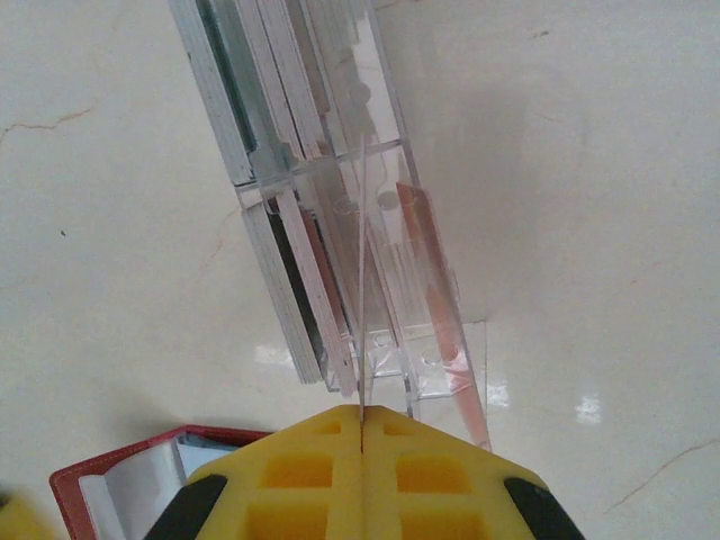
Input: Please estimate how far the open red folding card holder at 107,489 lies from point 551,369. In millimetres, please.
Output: about 286 mm
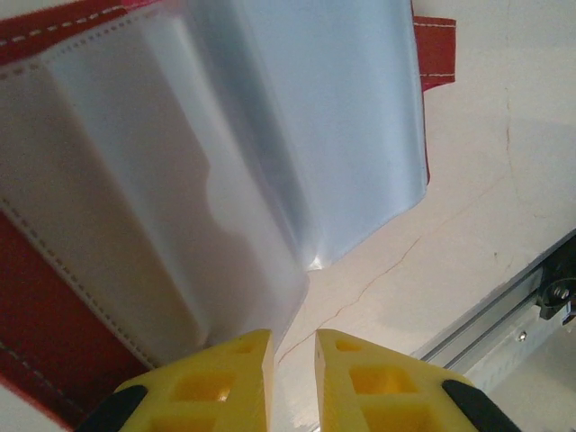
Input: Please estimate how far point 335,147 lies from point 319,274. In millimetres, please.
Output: about 62 mm
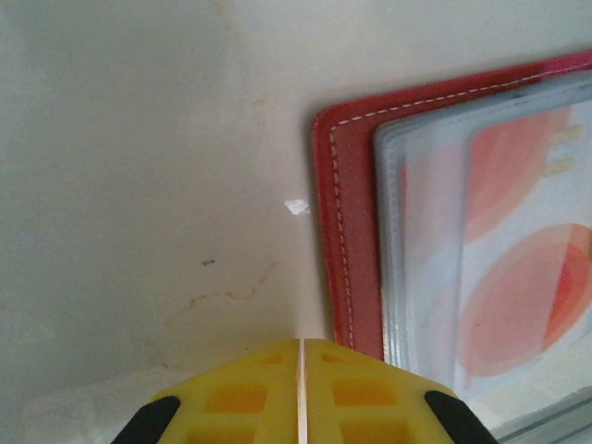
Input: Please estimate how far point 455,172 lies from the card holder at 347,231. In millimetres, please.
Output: about 30 mm
